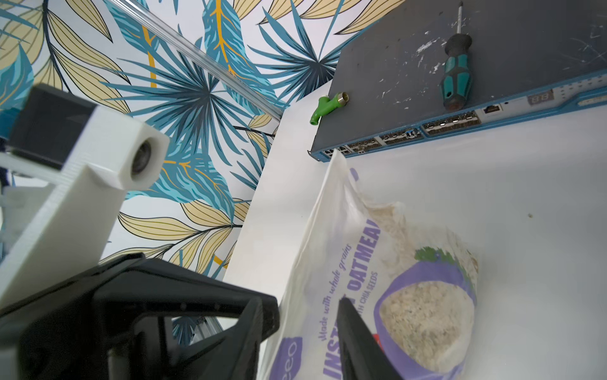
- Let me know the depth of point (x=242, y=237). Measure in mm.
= 695
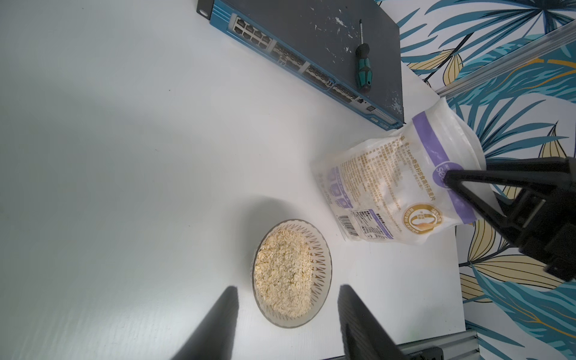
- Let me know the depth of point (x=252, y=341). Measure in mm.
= 257
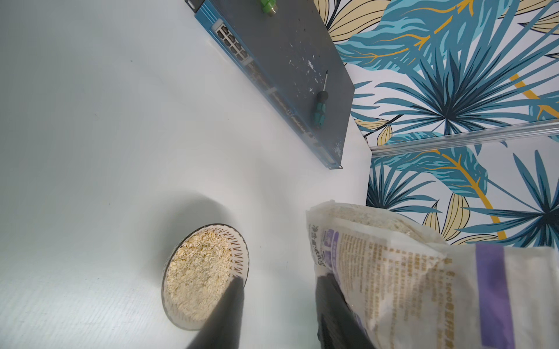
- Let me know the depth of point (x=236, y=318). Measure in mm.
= 80
